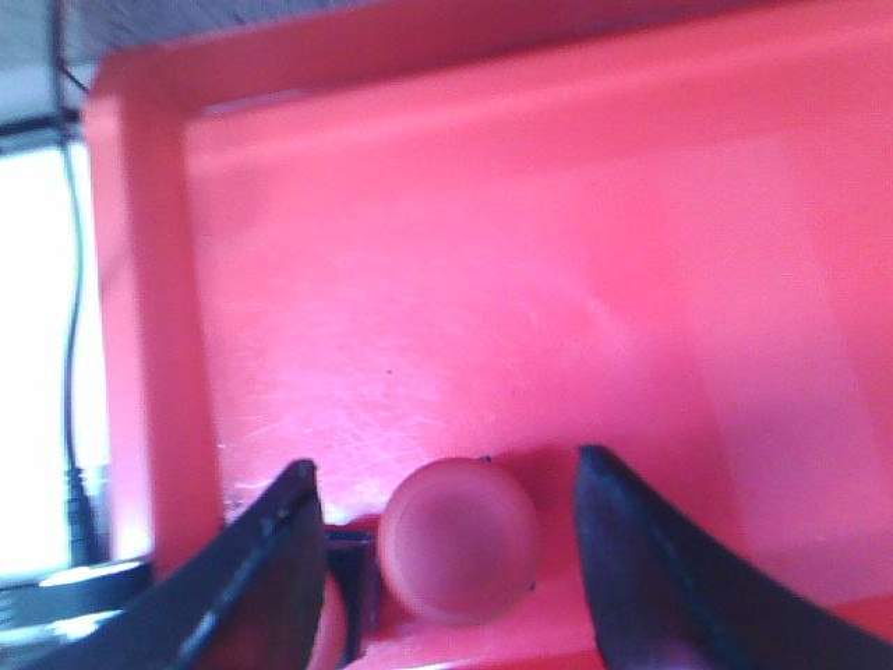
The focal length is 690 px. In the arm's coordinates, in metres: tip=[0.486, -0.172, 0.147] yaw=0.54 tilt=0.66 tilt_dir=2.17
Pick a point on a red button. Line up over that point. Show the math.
Red button: pixel (461, 538)
Going straight down, the gripper lands at: (469, 514)
Gap right in the picture: about -0.002 m
Gap up in the picture: about -0.006 m
Picture right, in the arm's axes = (cos(yaw), sin(yaw)) = (cos(0.54), sin(0.54)) = (0.858, 0.514)
Picture up, in the arm's axes = (-sin(yaw), cos(yaw)) = (-0.514, 0.858)
Move = gap right * picture right + gap up * picture up = -0.002 * (0.858, 0.514) + (-0.006) * (-0.514, 0.858) = (0.001, -0.006) m
New position = tip + move = (0.486, -0.172) + (0.001, -0.006) = (0.487, -0.178) m
Length of the move = sqrt(0.001^2 + (-0.006)^2) = 0.006 m
Lined up already (within 0.02 m)? 0.006 < 0.02, so yes
